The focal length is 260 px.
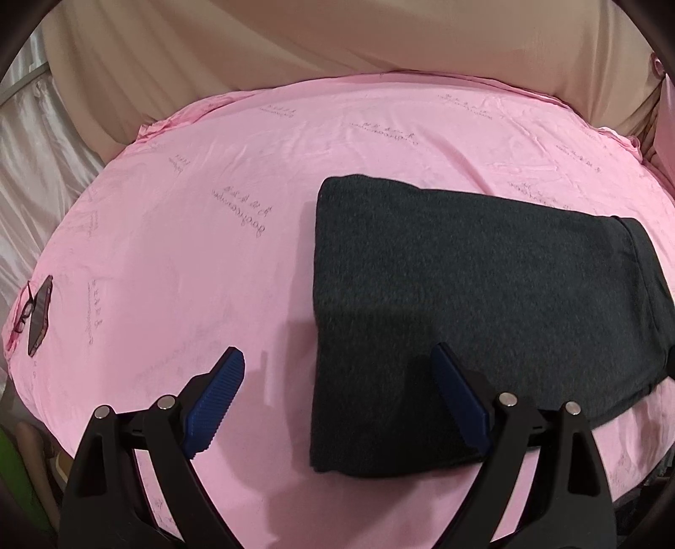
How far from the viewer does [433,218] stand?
178mm

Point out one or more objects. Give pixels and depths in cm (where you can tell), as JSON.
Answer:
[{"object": "pink sheet", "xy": [202, 262], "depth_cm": 21.2}, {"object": "dark case", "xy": [36, 312]}, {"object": "dark grey pants", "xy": [472, 304], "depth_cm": 13.8}]

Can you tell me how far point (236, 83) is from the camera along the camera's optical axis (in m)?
0.405

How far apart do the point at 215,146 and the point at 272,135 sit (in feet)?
0.344

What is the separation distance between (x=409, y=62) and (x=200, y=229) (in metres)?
0.467

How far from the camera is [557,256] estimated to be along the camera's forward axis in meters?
0.147

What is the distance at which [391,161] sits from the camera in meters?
0.261

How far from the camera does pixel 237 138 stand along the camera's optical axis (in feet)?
1.174

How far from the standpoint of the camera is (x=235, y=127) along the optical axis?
1.263ft

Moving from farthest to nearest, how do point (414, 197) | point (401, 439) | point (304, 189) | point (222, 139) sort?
point (222, 139) → point (304, 189) → point (414, 197) → point (401, 439)

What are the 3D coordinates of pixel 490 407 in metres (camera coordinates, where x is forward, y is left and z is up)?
(0.066, -0.050, -0.041)

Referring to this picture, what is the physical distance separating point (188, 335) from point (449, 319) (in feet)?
0.590

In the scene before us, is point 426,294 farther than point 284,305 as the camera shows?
No

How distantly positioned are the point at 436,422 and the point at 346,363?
55 millimetres

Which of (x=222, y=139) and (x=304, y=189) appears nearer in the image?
(x=304, y=189)

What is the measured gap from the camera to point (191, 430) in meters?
0.062

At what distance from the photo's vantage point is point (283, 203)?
24.0 centimetres

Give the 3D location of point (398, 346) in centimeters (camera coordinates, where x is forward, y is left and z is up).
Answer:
(13.1, -3.4, -3.4)
